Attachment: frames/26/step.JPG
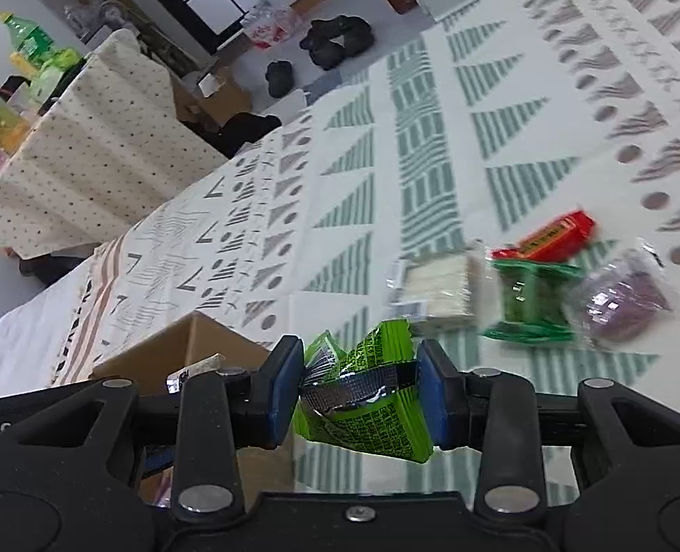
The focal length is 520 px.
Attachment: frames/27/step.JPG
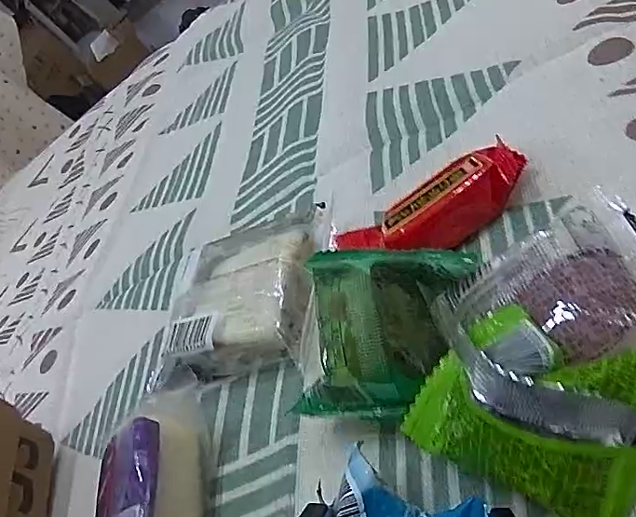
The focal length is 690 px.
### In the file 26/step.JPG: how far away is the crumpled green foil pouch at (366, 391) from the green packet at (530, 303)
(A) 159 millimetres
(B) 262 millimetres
(A) 159 millimetres

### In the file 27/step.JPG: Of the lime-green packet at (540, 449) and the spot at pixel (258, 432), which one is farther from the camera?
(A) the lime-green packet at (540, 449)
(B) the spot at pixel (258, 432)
(B) the spot at pixel (258, 432)

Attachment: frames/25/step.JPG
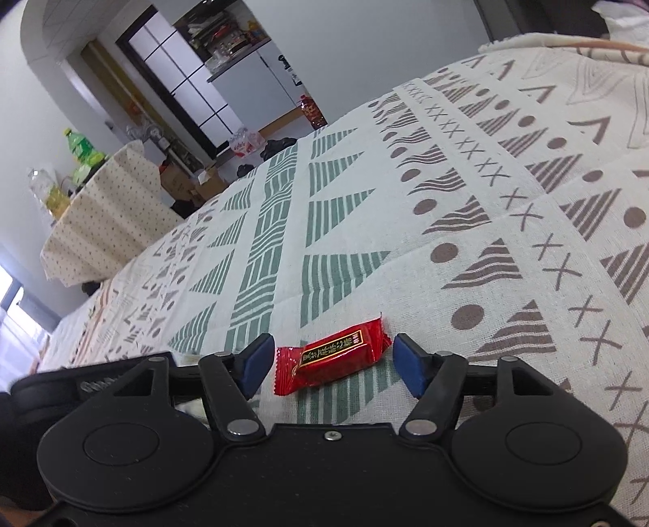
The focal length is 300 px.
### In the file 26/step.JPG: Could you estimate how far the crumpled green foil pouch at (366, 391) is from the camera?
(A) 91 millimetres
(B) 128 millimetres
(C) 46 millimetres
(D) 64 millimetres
(B) 128 millimetres

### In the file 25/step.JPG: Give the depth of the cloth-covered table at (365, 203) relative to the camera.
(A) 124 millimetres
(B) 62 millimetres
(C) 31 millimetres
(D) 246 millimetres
(D) 246 millimetres

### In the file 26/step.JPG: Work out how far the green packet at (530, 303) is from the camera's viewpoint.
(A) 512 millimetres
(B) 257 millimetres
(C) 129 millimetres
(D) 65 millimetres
(B) 257 millimetres

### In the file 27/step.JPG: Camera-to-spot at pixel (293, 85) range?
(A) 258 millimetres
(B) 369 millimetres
(B) 369 millimetres

